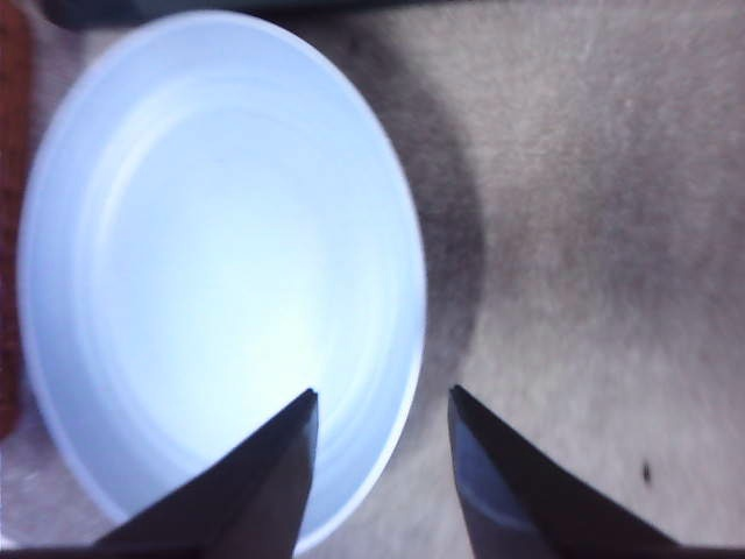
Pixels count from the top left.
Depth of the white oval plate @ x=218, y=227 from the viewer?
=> 21.7 centimeters
